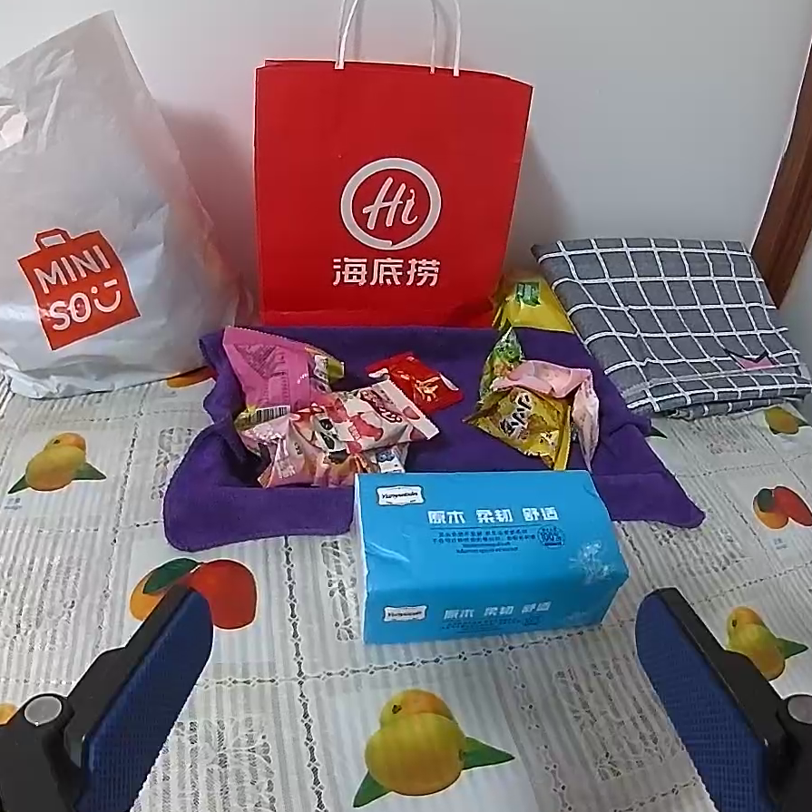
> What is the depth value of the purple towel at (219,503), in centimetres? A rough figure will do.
34 cm
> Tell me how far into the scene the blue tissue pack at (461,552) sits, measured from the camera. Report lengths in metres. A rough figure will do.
0.30 m
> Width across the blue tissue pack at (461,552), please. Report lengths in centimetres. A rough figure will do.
10 cm
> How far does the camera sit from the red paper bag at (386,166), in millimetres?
414 mm
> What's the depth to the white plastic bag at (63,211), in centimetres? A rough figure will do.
32 cm
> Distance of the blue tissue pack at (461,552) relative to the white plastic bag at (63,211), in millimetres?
369 mm
